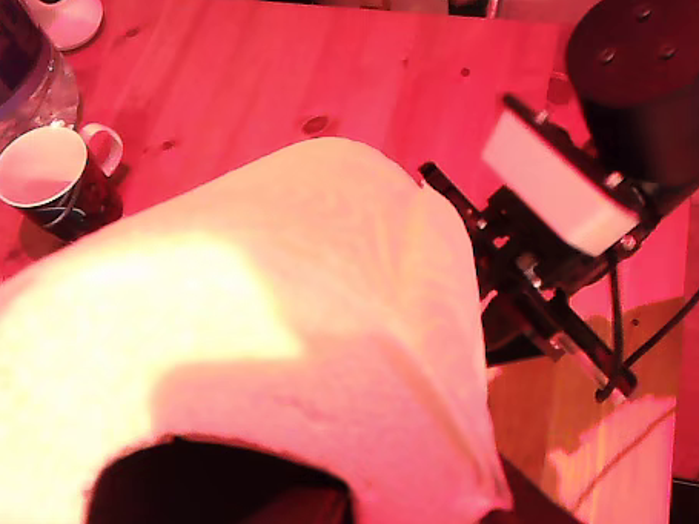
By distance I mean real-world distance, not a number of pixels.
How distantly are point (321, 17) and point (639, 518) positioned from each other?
568mm

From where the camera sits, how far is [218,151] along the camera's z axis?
26.88 inches

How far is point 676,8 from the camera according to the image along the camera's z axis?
28.0cm

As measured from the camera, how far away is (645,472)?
0.478 metres

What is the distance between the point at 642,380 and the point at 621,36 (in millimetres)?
306

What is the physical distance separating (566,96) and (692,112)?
387 mm

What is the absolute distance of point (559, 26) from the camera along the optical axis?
692 mm

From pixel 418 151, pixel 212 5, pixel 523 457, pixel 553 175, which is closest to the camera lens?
pixel 553 175

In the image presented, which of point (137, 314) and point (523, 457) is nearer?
point (137, 314)

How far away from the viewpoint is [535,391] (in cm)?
52.0

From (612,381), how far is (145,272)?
0.951ft

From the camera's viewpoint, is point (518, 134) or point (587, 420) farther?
point (587, 420)

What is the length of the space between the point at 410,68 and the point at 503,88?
3.73 inches

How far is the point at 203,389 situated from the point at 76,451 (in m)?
0.018

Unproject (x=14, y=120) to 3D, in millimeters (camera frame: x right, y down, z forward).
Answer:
(-303, -128, 655)

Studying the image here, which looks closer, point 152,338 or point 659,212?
point 152,338

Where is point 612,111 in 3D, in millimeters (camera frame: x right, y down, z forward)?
(107, -61, 283)

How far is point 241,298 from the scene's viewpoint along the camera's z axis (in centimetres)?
8.8

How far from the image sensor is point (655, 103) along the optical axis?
0.273m

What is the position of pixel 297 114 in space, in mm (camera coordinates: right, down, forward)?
(-51, -144, 691)

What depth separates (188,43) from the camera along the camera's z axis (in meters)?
0.761

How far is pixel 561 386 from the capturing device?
51.7cm

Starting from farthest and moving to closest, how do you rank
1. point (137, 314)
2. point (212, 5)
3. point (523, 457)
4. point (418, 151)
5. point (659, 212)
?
point (212, 5) > point (418, 151) > point (523, 457) > point (659, 212) > point (137, 314)
